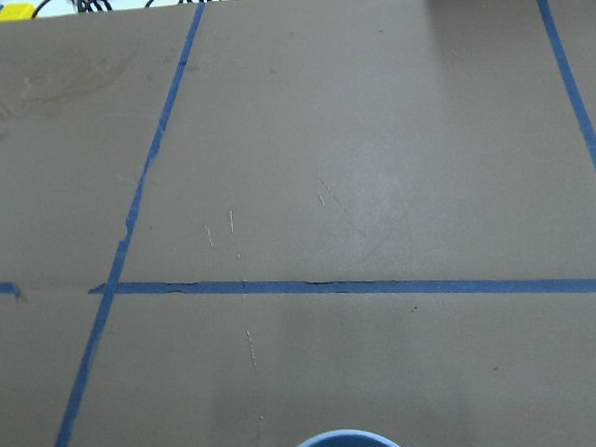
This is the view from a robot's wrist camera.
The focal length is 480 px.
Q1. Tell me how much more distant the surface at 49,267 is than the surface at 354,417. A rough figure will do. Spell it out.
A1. ninety-eight millimetres

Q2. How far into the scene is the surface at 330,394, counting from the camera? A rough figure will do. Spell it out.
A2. three hundred twenty millimetres

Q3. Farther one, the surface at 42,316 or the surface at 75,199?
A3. the surface at 75,199

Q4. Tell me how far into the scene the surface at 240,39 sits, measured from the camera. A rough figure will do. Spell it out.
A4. five hundred fifty-three millimetres

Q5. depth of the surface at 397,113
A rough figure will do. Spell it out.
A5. four hundred fifty-six millimetres

